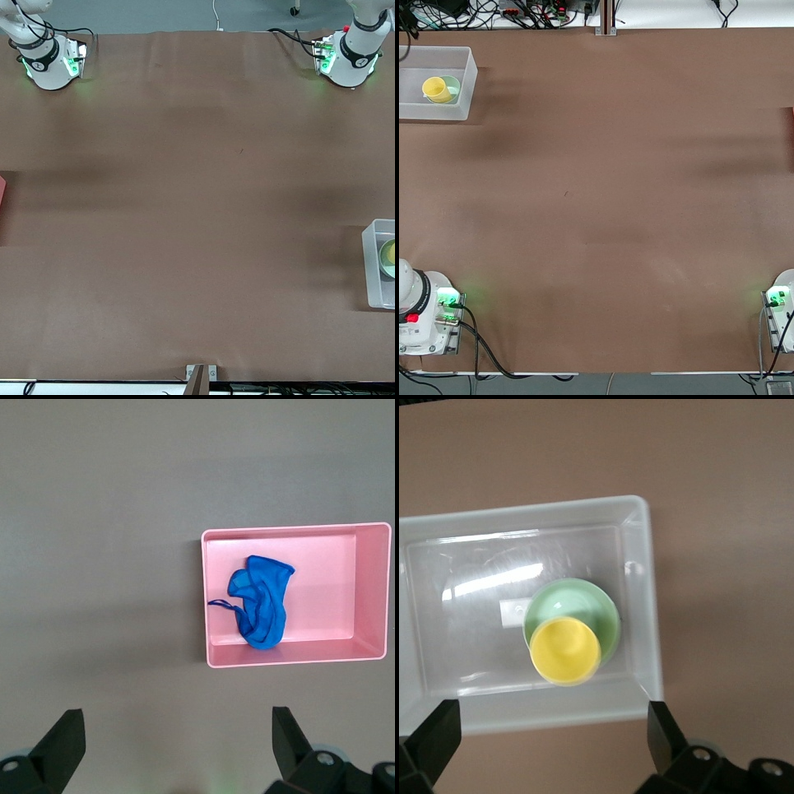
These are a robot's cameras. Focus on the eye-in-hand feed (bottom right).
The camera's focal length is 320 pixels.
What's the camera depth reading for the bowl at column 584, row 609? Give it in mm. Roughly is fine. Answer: Approximately 417 millimetres.
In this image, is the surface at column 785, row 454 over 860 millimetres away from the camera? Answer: No.
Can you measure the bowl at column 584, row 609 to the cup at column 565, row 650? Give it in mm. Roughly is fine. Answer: Approximately 73 millimetres.
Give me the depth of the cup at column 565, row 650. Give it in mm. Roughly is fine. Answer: Approximately 363 millimetres.
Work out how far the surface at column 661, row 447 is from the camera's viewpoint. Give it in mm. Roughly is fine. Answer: Approximately 436 millimetres.
